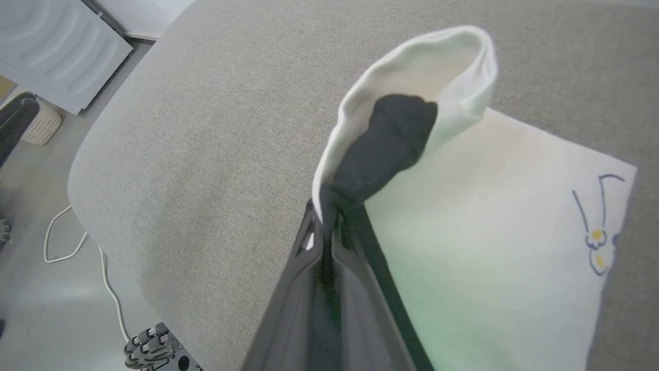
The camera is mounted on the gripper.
The distance from the camera to the flat white panel located at x=493, y=242 is 7 inches.
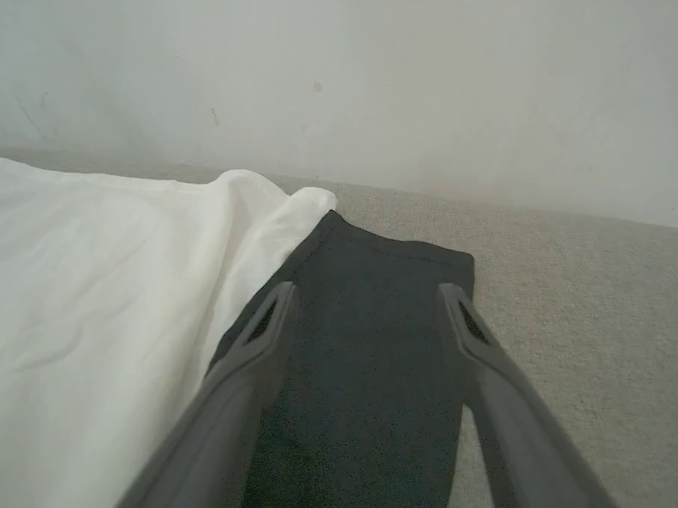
The distance from the camera to the black cloth located at x=371, y=368 is 7 inches.
